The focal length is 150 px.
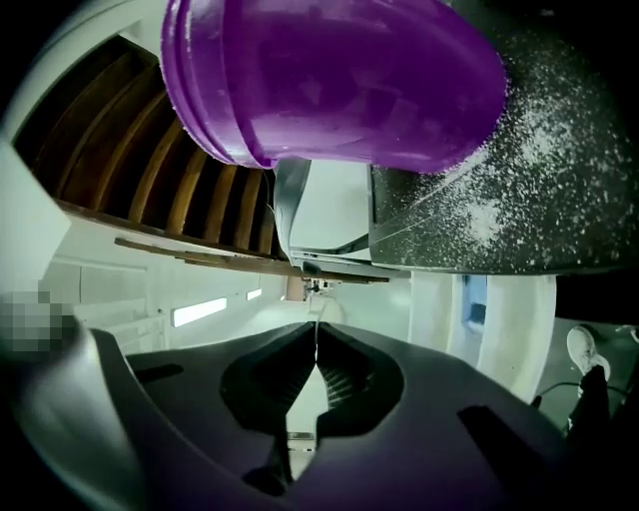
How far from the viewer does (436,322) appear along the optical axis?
134 mm

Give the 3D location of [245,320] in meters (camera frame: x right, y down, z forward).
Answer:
(-1.648, 1.577, 2.996)

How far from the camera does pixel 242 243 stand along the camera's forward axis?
1215 millimetres

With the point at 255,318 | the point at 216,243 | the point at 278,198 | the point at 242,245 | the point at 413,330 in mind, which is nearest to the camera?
the point at 413,330

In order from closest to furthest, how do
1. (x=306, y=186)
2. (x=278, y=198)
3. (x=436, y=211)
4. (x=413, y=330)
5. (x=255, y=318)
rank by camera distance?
(x=436, y=211)
(x=413, y=330)
(x=306, y=186)
(x=278, y=198)
(x=255, y=318)

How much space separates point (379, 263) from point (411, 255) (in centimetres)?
6.3

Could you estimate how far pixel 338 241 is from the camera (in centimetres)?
51.4

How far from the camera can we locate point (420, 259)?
0.117 metres

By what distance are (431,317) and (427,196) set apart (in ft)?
0.440

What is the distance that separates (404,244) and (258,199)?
1.474m

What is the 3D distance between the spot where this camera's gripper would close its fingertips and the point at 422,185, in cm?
15.4

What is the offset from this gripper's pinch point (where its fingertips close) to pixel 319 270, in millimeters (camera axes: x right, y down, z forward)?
(8, 60, 721)

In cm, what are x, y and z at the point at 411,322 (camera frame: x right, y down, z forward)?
(12.1, 9.4, 16.6)

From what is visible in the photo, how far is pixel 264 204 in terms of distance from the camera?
151.3cm

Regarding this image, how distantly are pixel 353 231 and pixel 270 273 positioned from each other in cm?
120.6

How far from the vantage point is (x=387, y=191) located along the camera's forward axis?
0.180 meters

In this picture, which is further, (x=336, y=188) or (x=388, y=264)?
(x=336, y=188)

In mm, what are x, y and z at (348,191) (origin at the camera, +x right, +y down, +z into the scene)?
(81, -160, 385)

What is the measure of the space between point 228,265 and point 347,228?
4.686 ft

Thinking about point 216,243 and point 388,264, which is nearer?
point 388,264

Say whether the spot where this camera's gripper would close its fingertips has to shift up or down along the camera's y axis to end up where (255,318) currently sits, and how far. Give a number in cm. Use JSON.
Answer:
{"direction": "down", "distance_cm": 156.9}

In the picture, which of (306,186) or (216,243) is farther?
(216,243)

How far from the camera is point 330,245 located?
1.772 ft

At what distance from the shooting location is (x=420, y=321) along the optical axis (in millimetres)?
155

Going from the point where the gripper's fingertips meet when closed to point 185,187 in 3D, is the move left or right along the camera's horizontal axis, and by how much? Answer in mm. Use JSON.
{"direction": "left", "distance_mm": 917}

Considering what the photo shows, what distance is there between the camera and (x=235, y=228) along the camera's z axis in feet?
4.008

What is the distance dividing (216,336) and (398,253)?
3052mm
